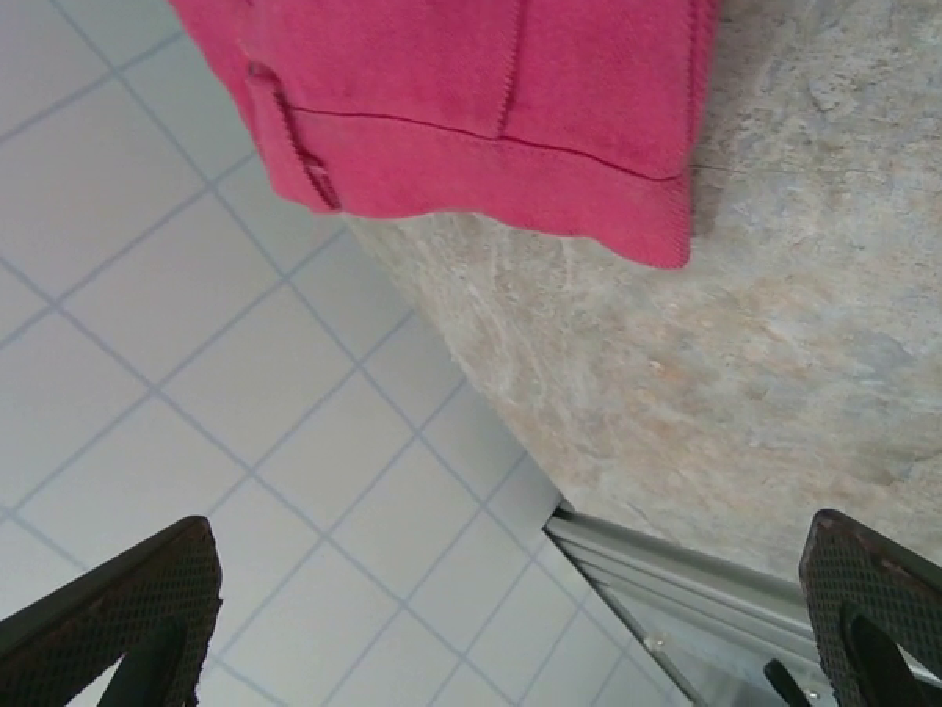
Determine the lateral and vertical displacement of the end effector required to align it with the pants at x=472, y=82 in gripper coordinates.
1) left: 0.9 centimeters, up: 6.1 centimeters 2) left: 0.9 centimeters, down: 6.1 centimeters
1) left: 0.9 centimeters, up: 6.1 centimeters
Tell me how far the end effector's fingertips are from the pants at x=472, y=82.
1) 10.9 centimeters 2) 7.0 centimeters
1) 10.9 centimeters
